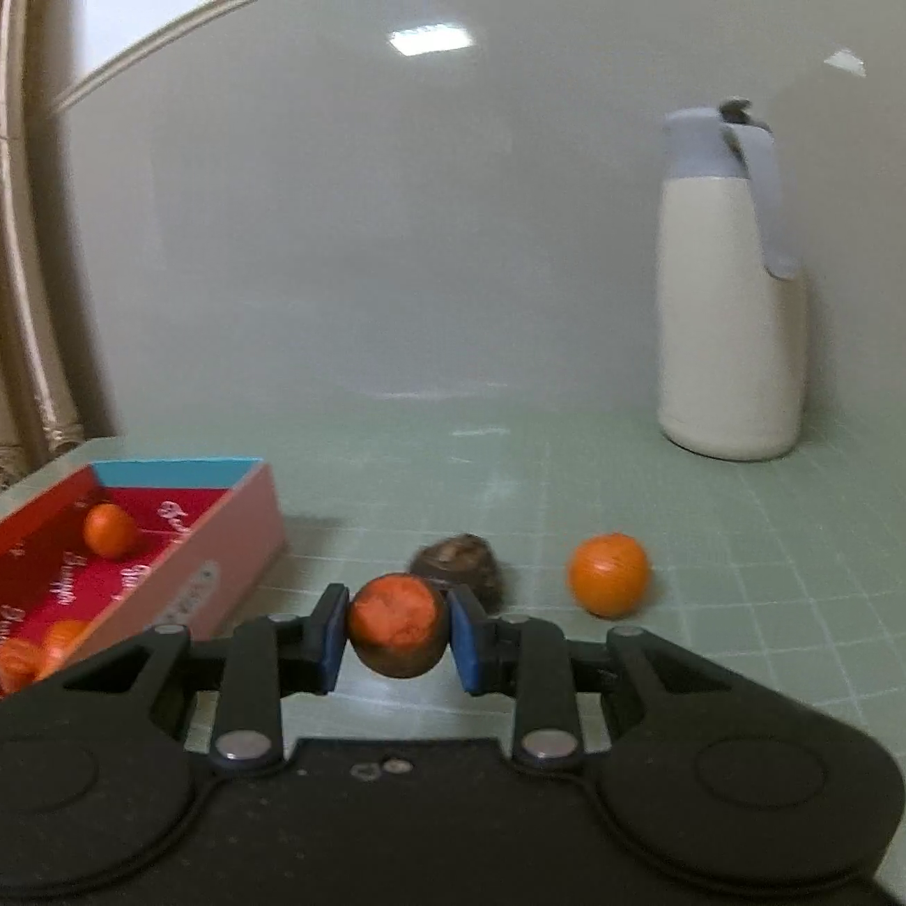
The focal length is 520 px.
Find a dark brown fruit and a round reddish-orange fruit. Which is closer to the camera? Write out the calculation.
Dark brown fruit: pixel (464, 562), depth ≈ 23.4 cm
Round reddish-orange fruit: pixel (398, 631), depth ≈ 11.4 cm
Compare the depths: 11.4 < 23.4
Answer: round reddish-orange fruit
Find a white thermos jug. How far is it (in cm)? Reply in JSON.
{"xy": [729, 293], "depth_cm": 28.1}
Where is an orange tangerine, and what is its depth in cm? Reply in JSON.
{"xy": [608, 576], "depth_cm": 20.3}
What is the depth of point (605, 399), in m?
0.468
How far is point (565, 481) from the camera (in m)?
0.346
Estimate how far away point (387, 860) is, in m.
0.040
